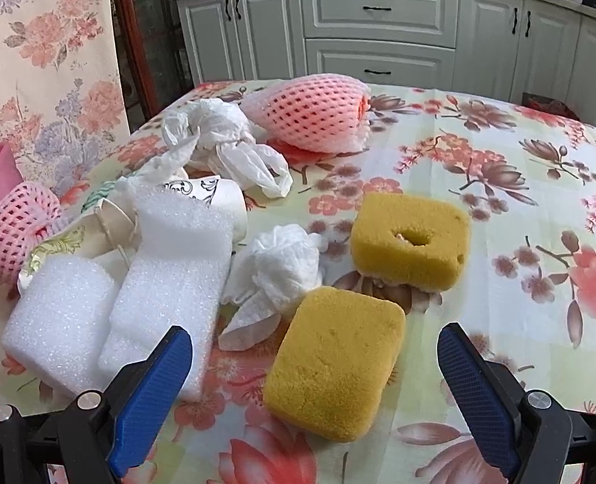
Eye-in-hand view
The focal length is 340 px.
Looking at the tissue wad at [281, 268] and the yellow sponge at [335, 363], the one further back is the tissue wad.
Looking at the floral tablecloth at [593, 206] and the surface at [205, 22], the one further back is the surface at [205, 22].
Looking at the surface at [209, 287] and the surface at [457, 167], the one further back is the surface at [457, 167].
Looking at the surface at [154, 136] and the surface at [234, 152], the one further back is the surface at [154, 136].
